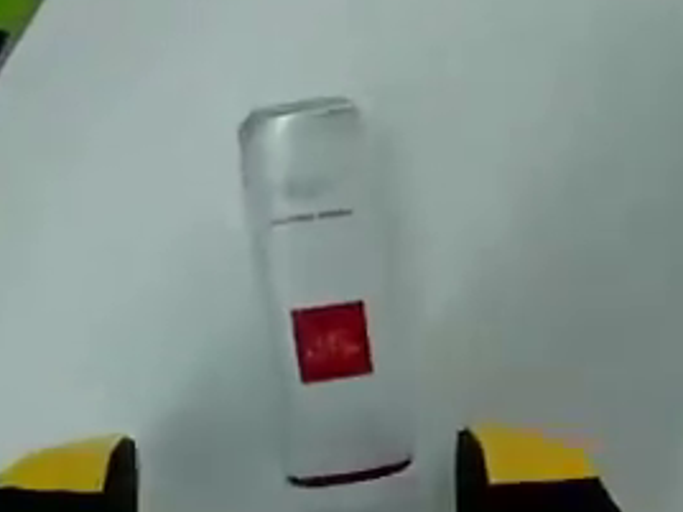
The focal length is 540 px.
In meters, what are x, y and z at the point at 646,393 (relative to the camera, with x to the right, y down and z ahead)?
(0.092, 0.043, 0.141)

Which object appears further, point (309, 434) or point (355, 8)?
point (355, 8)

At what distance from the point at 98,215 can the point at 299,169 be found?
0.202ft

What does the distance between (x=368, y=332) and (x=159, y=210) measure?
6.6cm

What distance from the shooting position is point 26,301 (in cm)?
13.1

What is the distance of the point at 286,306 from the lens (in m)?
0.107

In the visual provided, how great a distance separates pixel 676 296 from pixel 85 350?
0.564 feet

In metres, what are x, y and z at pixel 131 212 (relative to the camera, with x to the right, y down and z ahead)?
(-0.055, -0.011, 0.135)

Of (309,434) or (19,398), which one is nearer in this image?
(309,434)

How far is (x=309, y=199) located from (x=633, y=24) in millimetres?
131

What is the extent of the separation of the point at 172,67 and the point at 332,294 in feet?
0.266

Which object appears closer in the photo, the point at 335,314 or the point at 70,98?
the point at 335,314

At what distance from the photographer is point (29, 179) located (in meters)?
0.133

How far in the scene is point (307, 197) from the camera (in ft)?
0.360

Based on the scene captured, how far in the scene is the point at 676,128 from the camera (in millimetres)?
148

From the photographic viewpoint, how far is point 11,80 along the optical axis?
135 mm

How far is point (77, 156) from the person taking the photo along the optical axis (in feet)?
0.443

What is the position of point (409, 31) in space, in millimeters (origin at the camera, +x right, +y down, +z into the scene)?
(20, -63, 144)

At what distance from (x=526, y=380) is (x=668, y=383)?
5.2cm

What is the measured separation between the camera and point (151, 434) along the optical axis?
0.131 m

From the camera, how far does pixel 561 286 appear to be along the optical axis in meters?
0.142
